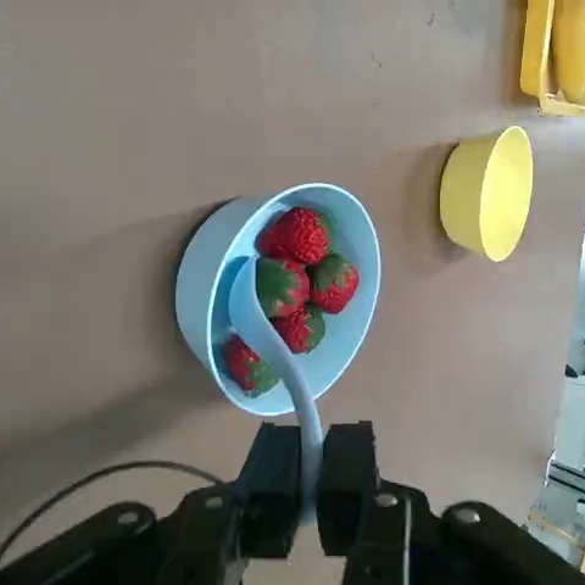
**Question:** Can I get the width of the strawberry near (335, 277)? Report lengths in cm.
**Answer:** 2.8 cm.

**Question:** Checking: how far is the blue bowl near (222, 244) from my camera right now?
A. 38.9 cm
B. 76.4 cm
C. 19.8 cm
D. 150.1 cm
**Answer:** C

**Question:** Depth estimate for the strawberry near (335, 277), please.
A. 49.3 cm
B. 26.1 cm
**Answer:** B

